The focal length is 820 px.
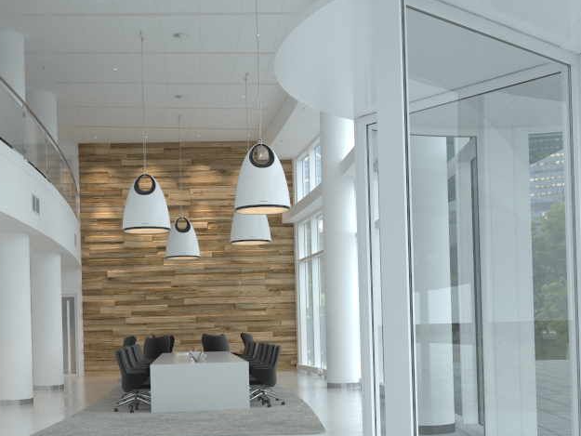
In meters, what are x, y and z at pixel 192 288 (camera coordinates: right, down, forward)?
(-2.81, 2.03, 23.65)

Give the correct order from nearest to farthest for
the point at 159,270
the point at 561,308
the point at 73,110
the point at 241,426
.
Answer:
1. the point at 561,308
2. the point at 241,426
3. the point at 73,110
4. the point at 159,270

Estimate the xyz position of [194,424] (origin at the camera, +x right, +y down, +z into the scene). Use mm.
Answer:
(-1251, 2687, 10521)

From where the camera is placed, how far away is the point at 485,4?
4.29 m

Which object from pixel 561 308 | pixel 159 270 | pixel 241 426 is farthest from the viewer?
pixel 159 270

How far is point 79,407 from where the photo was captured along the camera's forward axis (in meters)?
13.5

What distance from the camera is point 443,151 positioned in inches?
170

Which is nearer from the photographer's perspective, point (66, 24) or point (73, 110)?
point (66, 24)

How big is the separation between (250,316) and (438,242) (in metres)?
19.7

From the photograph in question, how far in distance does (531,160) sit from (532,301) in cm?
68

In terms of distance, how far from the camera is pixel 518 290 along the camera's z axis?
4042 mm

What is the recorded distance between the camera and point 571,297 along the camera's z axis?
3.94 metres

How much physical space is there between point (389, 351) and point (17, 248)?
1158 cm

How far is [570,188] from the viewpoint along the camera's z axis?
401 cm

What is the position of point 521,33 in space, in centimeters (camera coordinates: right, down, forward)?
(112, -89, 418)

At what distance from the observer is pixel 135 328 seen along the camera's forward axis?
23.4m

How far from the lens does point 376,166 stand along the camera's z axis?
24.5ft

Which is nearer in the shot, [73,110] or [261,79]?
[261,79]

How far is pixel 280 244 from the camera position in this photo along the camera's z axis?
79.0ft

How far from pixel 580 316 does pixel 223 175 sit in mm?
20658

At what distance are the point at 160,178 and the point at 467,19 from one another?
66.5 ft

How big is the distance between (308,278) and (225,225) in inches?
114

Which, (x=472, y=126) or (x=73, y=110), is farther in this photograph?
(x=73, y=110)
